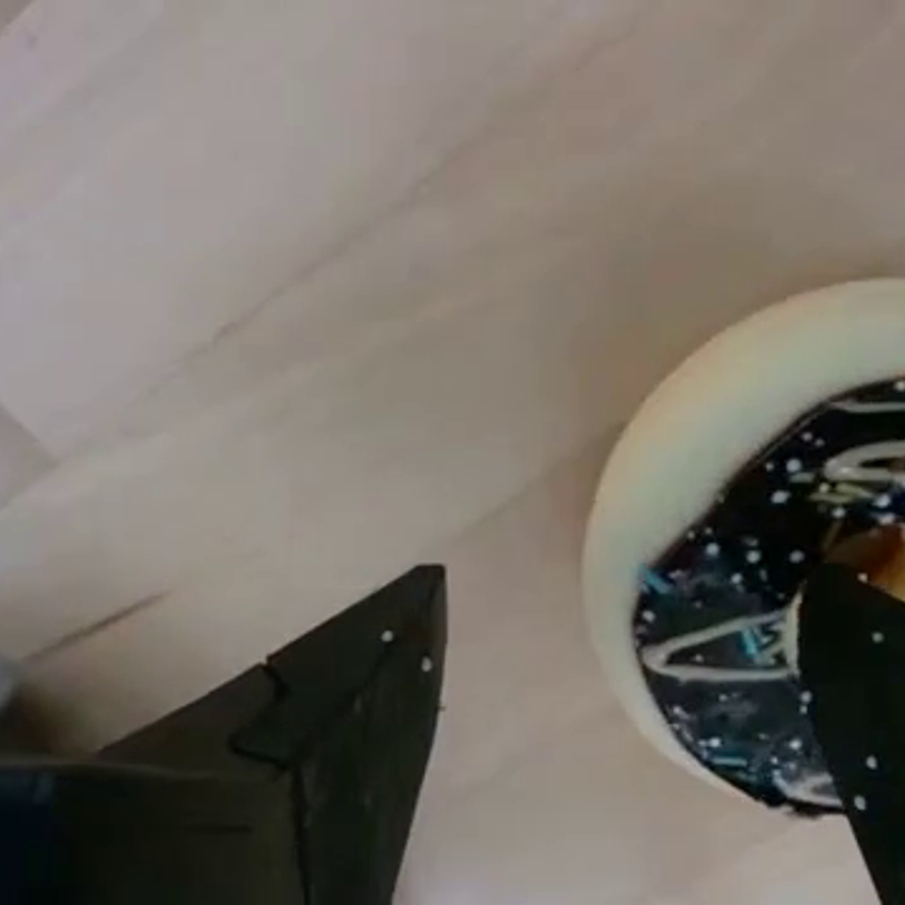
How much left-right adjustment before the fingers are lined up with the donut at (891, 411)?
From here, 3.4 centimeters right.
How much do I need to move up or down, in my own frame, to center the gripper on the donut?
2.7 centimeters up in the wrist view.
